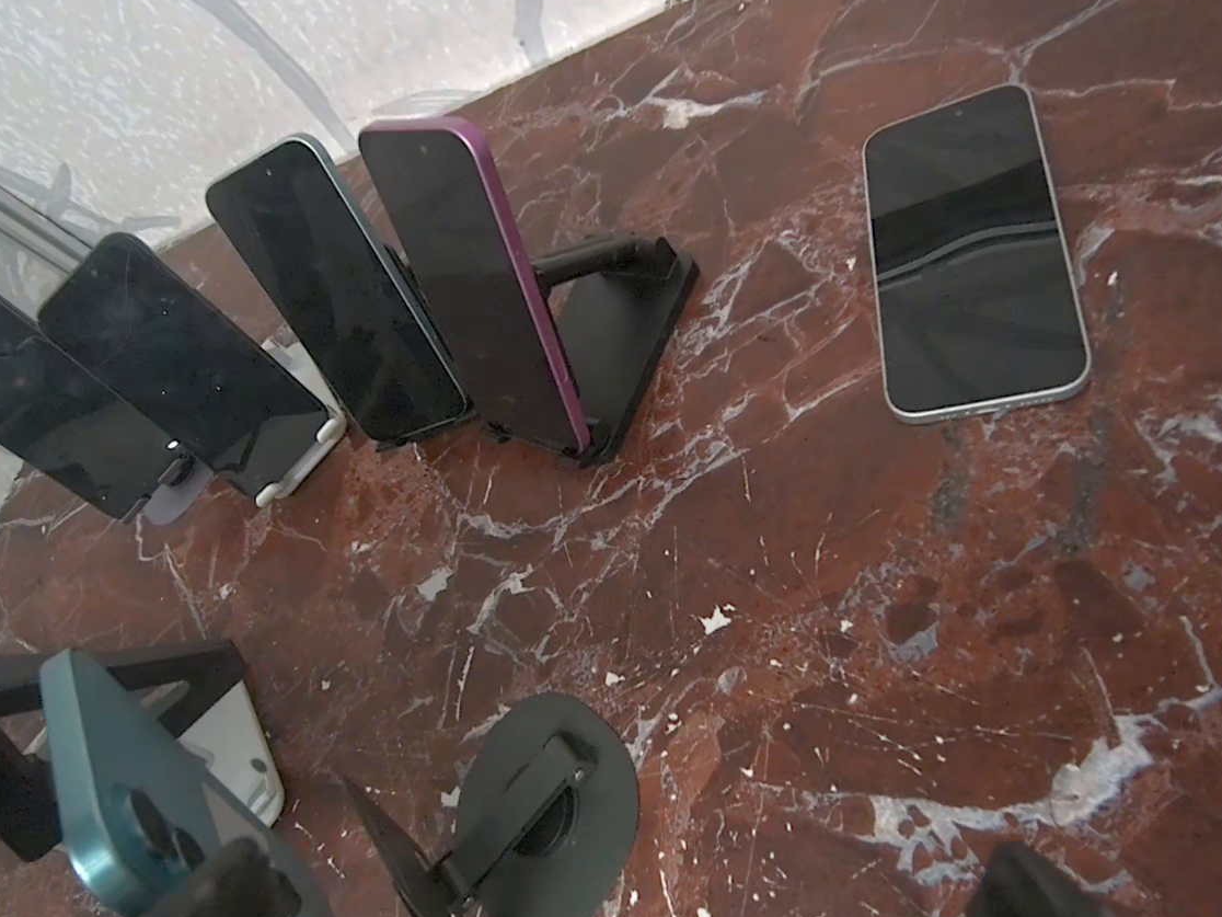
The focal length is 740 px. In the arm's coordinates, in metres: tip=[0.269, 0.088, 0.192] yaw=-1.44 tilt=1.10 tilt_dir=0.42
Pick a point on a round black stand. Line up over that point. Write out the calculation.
Round black stand: pixel (557, 815)
Spot straight below the gripper: (894, 912)
Error right in the picture ≈ -0.123 m
Error up in the picture ≈ 0.034 m
Picture right, in the arm's axes = (cos(yaw), sin(yaw)) = (cos(-1.44), sin(-1.44)) = (0.130, -0.991)
Picture up, in the arm's axes = (-sin(yaw), cos(yaw)) = (0.991, 0.130)
Move = error right × picture right + error up × picture up = -0.123 × (0.130, -0.991) + 0.034 × (0.991, 0.130) = (0.018, 0.126) m
New position = tip + move = (0.269, 0.088) + (0.018, 0.126) = (0.287, 0.214) m
Distance to move = √(0.018² + 0.126²) = 0.127 m
Lined up before the move (within 0.02 m)? 0.127 ≥ 0.02, so no
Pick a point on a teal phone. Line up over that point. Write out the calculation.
Teal phone: pixel (125, 790)
Spot straight below the gripper: (894, 912)
Error right in the picture ≈ -0.097 m
Error up in the picture ≈ 0.017 m
Picture right, in the arm's axes = (cos(yaw), sin(yaw)) = (cos(-1.44), sin(-1.44)) = (0.130, -0.991)
Picture up, in the arm's axes = (-sin(yaw), cos(yaw)) = (0.991, 0.130)
Move = error right × picture right + error up × picture up = -0.097 × (0.130, -0.991) + 0.017 × (0.991, 0.130) = (0.004, 0.098) m
New position = tip + move = (0.269, 0.088) + (0.004, 0.098) = (0.273, 0.186) m
Distance to move = √(0.004² + 0.098²) = 0.098 m
Lined up before the move (within 0.02 m)? 0.098 ≥ 0.02, so no
